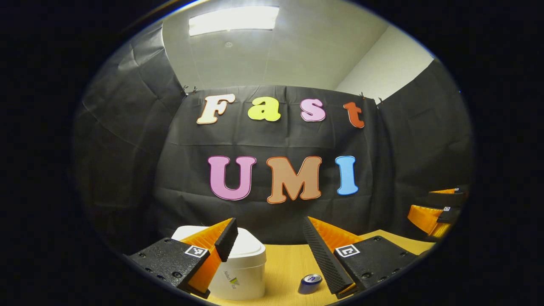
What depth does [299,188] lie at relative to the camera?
0.700m

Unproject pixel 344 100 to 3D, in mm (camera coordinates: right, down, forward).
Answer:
(584, -491, 898)

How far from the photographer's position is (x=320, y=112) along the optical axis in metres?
0.849

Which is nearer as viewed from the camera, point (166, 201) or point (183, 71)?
point (166, 201)

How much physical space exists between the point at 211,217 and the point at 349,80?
2.587 metres

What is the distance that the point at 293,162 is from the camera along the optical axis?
732 millimetres

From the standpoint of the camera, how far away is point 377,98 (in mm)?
1016

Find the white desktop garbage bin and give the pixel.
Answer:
(242, 272)

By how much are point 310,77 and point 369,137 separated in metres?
1.751

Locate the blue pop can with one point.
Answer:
(310,283)

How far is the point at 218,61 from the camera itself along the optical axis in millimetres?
1481

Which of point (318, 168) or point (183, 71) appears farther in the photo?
point (183, 71)

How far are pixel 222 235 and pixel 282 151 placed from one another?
2.187 feet

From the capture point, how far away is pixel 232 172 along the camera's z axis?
0.711 metres

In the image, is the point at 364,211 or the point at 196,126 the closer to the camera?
the point at 364,211

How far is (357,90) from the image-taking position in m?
1.412

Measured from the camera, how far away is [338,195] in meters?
0.686

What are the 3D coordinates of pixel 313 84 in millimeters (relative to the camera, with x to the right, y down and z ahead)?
(753, -1425, 2030)

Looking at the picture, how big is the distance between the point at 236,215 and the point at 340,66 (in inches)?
100.30
